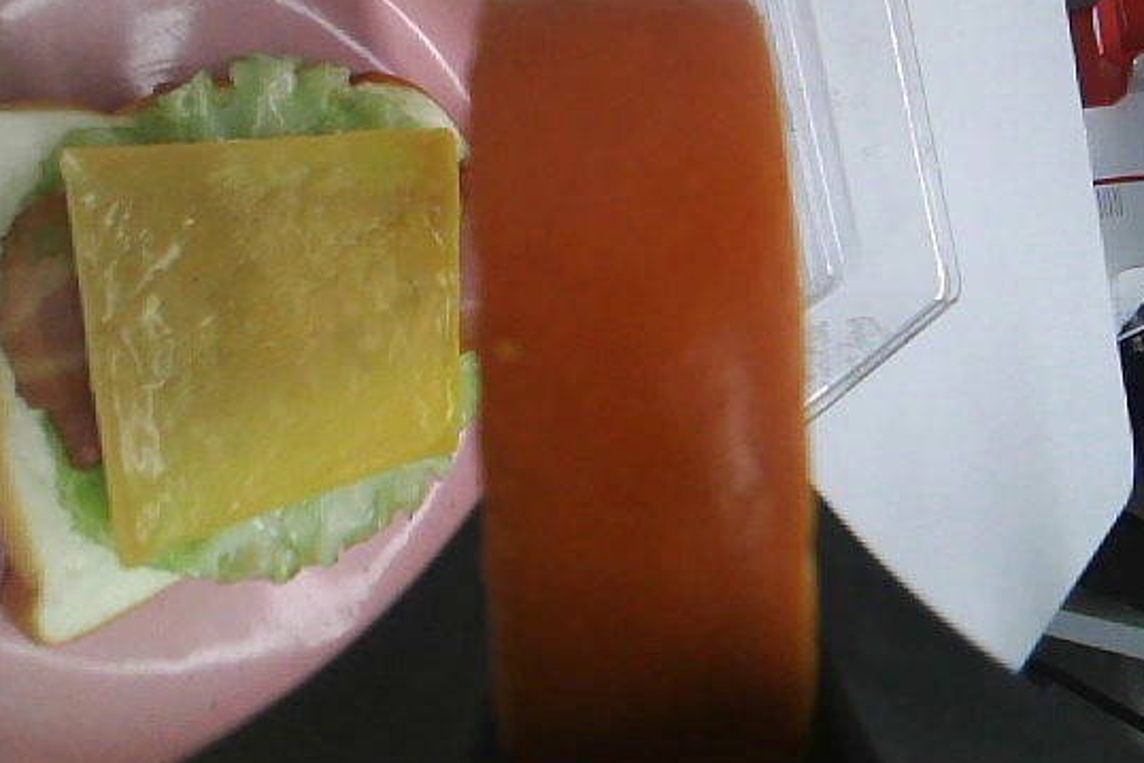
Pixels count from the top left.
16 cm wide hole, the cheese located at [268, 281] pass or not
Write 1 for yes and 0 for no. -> 1
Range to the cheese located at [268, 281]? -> 22.6 cm
